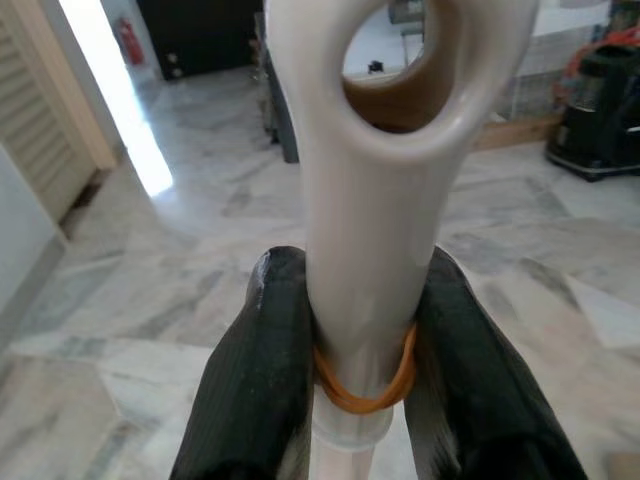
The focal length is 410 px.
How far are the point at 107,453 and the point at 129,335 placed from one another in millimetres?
336

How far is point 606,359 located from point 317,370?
1.098m

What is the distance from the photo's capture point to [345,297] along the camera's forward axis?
0.218 ft

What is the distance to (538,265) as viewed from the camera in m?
1.190

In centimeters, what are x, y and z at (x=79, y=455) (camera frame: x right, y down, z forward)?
(-53.9, 47.4, 89.6)

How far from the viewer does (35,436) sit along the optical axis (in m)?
0.940

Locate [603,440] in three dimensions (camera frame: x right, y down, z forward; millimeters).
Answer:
(562, 402, 819)

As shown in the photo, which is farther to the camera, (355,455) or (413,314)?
(355,455)

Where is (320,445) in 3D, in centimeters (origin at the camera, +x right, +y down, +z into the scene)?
(-0.1, 5.3, 10.5)

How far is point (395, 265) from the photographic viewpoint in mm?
62

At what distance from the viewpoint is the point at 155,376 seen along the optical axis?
1.031 metres

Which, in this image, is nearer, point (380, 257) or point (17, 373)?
point (380, 257)

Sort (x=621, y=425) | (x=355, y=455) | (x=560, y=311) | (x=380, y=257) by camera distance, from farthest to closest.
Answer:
(x=560, y=311) → (x=621, y=425) → (x=355, y=455) → (x=380, y=257)

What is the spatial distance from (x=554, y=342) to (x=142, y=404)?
3.271 feet

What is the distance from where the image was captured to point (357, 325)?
0.228 ft

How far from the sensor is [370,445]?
112mm

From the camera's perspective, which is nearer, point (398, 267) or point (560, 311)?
point (398, 267)

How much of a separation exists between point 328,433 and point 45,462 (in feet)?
3.586

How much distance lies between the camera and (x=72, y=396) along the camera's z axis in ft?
3.323

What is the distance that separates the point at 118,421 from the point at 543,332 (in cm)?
103.7

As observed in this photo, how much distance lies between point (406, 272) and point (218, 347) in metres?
0.033

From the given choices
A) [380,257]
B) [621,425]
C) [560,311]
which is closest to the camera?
[380,257]

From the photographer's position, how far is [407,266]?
0.063 meters
